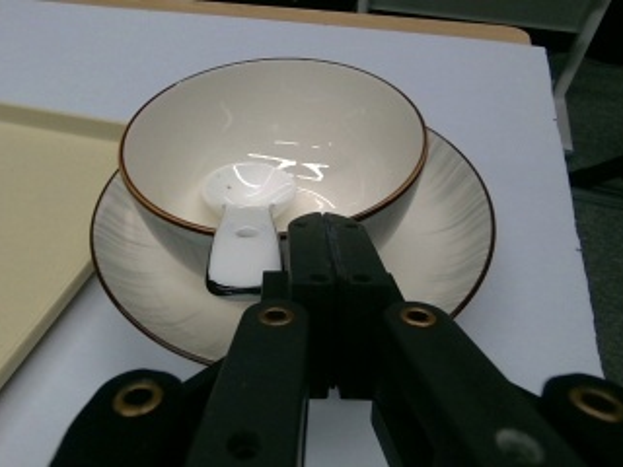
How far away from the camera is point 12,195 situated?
24.0cm

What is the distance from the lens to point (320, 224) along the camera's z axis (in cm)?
11.6

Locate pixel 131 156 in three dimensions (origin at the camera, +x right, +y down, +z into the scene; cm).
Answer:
(-6.7, -2.9, 15.3)

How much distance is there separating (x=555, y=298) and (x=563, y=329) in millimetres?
16

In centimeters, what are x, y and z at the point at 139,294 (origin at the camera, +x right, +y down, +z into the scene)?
(-7.0, 2.5, 16.8)

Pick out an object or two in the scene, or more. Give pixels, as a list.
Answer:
- spoon (244, 242)

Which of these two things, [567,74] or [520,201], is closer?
[520,201]

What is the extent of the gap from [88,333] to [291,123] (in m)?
0.133

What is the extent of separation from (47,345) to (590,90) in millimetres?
1871

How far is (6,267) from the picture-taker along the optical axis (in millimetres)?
204

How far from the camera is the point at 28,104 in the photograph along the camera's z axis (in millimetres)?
314

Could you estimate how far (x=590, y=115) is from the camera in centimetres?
145.4

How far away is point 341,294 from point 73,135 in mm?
276

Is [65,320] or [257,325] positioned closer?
[257,325]

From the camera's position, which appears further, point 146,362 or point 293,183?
point 293,183

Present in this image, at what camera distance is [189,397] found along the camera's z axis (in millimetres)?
62

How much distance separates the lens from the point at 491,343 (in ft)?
0.609

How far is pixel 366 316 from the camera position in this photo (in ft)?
0.261
